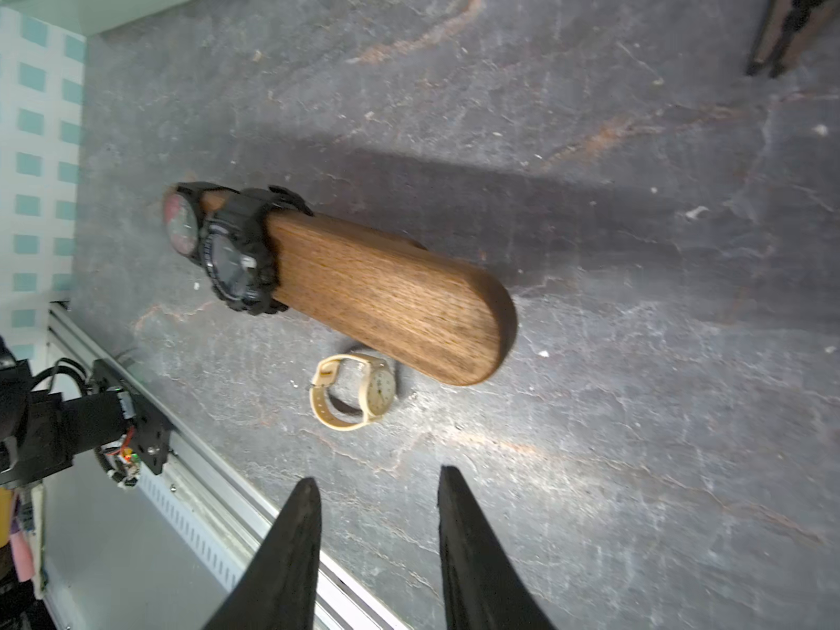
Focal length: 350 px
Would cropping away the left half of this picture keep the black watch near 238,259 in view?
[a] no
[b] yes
[a] no

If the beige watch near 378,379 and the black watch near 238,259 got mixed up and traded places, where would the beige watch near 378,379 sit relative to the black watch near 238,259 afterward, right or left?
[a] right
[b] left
[b] left

